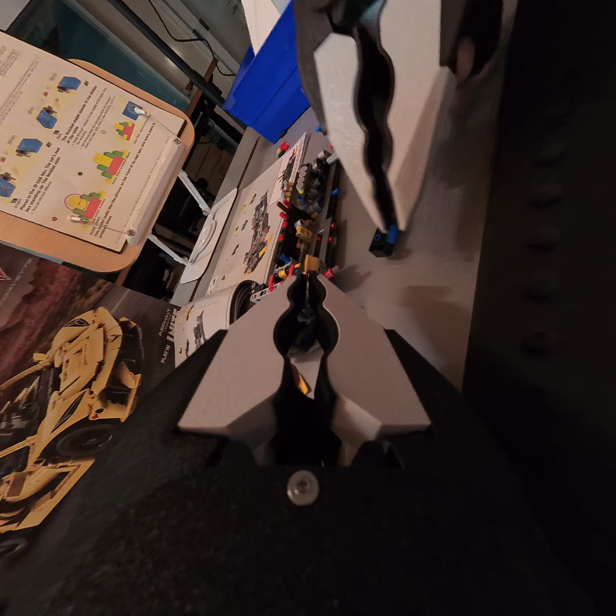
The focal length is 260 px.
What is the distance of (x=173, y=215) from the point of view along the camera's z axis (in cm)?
205.3

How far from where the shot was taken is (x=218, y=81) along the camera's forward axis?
393.8 centimetres

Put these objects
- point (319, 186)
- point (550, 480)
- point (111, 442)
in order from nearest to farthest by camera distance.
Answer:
point (550, 480), point (319, 186), point (111, 442)

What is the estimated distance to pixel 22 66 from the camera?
42.3 cm

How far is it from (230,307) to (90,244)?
12.90 inches

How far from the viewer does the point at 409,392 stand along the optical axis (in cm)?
7.3

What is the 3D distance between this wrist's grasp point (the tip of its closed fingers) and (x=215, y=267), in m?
0.386

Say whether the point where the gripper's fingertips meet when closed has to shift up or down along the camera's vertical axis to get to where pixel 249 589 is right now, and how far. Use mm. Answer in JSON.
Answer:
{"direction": "down", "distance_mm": 56}

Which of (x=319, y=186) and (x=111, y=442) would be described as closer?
(x=319, y=186)

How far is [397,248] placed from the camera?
18.6cm

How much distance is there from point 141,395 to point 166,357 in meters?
0.065

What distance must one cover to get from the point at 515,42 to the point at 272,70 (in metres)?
0.355

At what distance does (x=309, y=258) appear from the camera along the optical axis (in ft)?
0.464

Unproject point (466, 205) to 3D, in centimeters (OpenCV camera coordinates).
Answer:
(9.8, -6.3, 15.9)

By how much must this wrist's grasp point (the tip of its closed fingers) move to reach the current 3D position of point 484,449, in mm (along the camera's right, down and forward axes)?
(41, 47, -93)

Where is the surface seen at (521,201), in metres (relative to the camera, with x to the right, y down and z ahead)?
(0.097, -0.049, 0.118)

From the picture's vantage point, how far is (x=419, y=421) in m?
0.066

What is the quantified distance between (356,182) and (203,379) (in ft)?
0.404

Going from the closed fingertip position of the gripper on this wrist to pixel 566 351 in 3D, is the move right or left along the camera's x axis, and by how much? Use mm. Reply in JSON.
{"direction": "right", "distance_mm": 89}

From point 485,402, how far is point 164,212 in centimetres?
226.0

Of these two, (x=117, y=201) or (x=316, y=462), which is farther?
(x=117, y=201)

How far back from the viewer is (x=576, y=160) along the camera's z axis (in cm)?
10.8

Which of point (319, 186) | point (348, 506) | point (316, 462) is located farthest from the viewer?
point (319, 186)

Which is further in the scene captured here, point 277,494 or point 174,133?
point 174,133

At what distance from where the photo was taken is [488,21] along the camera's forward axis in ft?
0.360

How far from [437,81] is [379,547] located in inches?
5.90

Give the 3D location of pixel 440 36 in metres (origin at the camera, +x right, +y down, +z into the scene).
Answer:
(0.051, -0.105, 0.100)
